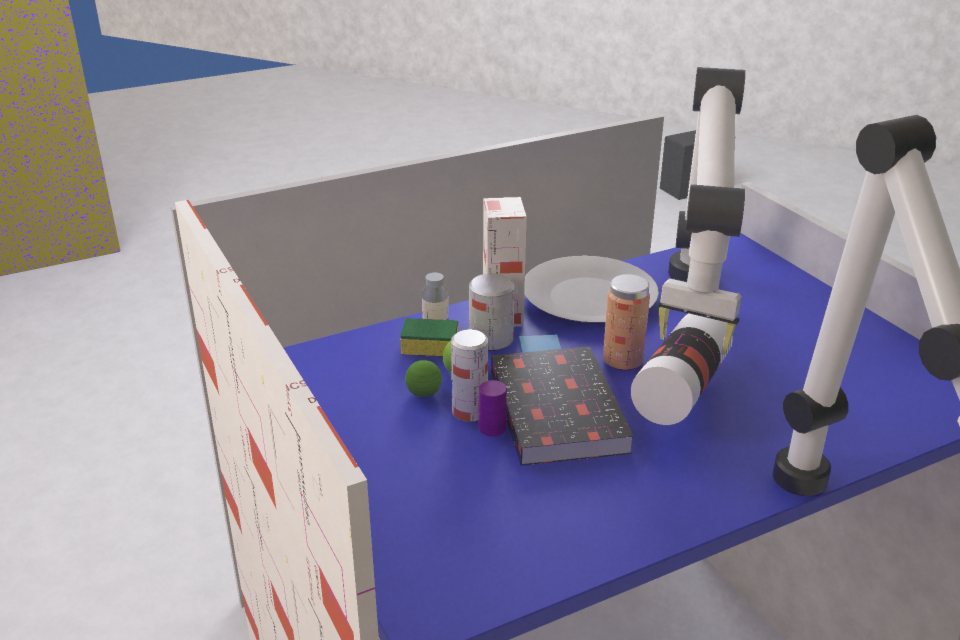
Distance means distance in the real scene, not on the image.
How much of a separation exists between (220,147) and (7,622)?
2.924 m

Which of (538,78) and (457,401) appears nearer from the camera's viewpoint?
(457,401)

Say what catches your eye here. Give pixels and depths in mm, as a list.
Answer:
- bottle [435, 298]: 1656 mm
- can [492, 309]: 1588 mm

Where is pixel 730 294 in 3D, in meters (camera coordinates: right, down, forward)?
(0.364, -0.037, 1.435)

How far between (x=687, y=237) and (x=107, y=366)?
2.080m

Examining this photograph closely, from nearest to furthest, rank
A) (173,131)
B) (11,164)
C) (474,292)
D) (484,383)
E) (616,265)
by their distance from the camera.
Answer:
(484,383), (474,292), (616,265), (11,164), (173,131)

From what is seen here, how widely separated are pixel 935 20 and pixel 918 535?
3.277 m

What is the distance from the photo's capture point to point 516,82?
531.6cm

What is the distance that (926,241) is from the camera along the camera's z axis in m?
1.023

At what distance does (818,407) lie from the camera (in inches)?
49.67

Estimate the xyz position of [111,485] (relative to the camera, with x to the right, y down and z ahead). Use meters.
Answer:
(-0.986, 0.443, 2.646)

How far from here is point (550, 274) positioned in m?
1.835

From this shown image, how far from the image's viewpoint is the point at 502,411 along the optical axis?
1422 millimetres

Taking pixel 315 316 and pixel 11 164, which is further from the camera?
pixel 11 164

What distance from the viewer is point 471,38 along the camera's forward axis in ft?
17.414

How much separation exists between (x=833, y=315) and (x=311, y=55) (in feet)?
16.610

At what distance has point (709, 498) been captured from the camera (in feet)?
4.348

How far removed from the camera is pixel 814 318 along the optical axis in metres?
1.726
